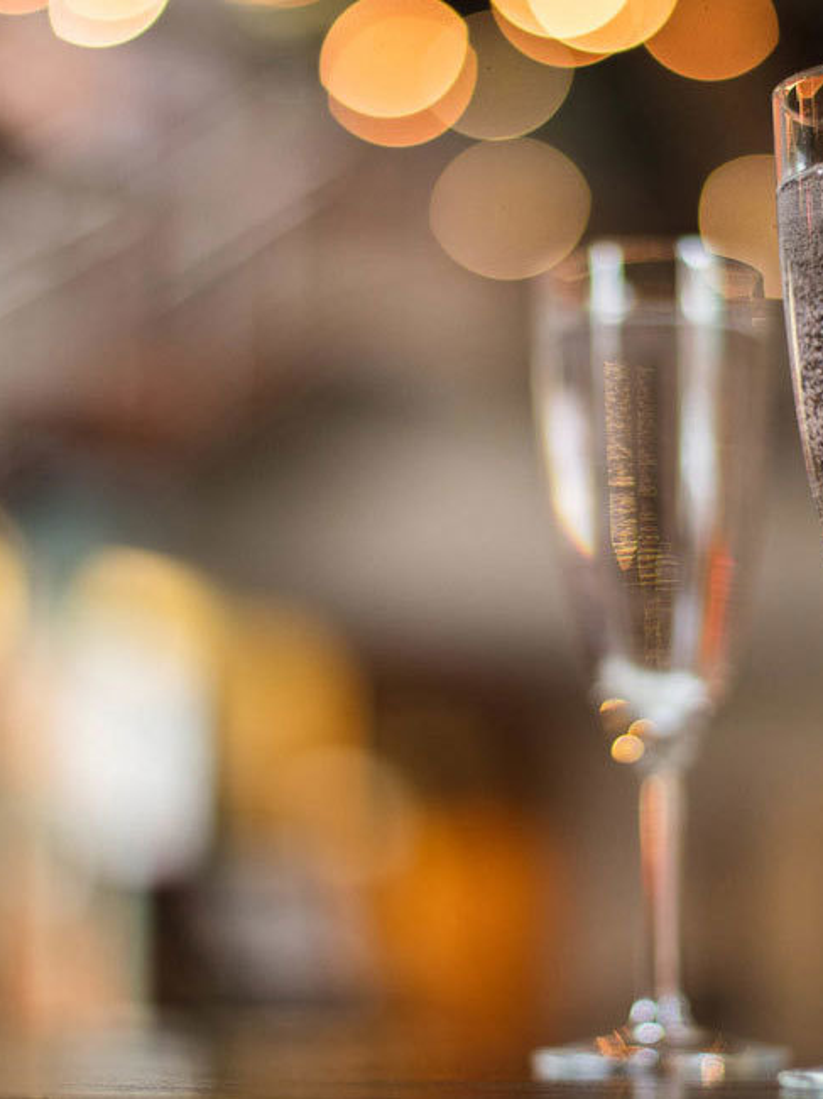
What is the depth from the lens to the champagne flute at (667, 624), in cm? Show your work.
Edge pixels: (662, 240), (657, 1081)
Real span parallel to the image plane ~ 34.6 cm
Span in the image = sqrt((662 - 657)**2 + (1081 - 240)**2) = 841 px
Focal length ~ 1770 px
Depth = focal length * real span / span in the image = 1770 * 34.6 / 841 = 72.8 cm
